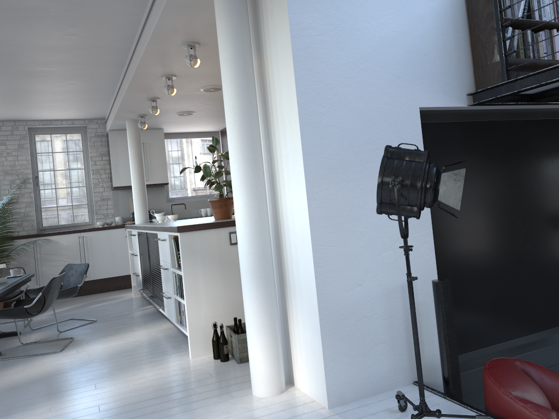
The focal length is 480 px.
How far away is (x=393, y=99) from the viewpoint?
3.38m

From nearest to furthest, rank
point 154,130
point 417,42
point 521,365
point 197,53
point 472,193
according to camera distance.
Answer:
point 521,365 < point 417,42 < point 472,193 < point 197,53 < point 154,130

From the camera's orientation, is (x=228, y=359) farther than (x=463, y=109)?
Yes

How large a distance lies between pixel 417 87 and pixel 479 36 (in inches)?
26.0

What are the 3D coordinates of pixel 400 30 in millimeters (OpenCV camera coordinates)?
(866, -1141, 3450)

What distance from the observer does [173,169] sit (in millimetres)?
10135

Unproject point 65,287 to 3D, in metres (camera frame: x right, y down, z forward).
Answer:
(-2.88, 1.31, 6.51)

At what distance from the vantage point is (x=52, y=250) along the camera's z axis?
27.9ft

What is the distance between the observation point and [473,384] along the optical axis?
11.7 ft

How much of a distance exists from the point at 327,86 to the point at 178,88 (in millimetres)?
3864

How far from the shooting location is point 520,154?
4019mm

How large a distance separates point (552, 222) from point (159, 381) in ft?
11.5

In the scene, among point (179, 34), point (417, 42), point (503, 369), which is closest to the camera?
point (503, 369)

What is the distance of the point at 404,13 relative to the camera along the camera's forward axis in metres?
3.47

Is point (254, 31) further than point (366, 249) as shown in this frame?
Yes

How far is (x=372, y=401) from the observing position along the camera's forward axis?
121 inches

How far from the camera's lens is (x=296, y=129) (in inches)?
123

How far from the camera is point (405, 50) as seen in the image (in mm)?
3456

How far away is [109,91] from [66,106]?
115 cm

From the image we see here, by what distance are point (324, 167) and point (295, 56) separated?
0.74m

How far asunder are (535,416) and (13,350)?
5099mm

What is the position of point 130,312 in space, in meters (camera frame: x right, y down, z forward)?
(-2.09, 1.71, 6.78)

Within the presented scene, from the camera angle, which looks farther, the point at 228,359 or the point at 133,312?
the point at 133,312
